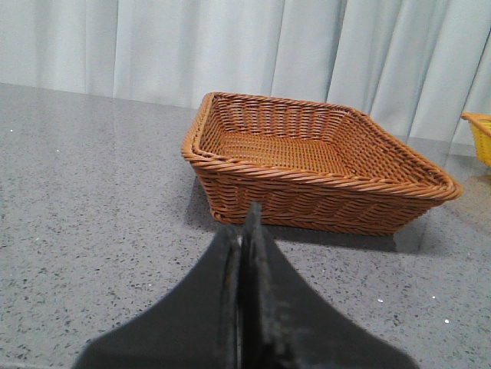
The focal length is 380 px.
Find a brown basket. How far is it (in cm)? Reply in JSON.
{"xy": [321, 165], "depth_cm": 50.2}
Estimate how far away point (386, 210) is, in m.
0.321
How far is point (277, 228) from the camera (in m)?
0.344
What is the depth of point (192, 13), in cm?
71.6
